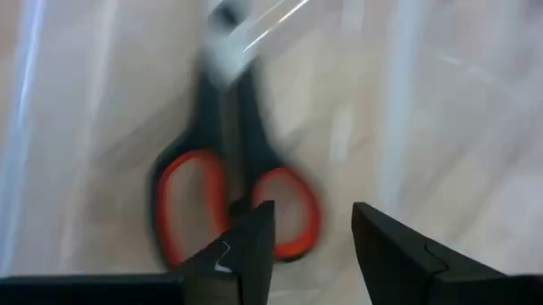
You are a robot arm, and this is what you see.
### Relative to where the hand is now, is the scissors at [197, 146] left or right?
left

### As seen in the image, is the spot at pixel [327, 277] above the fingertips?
no

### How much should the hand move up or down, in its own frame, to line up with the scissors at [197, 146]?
2.1 cm up

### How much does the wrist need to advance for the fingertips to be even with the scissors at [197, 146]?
around 1.9 cm

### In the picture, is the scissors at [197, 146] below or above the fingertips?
above

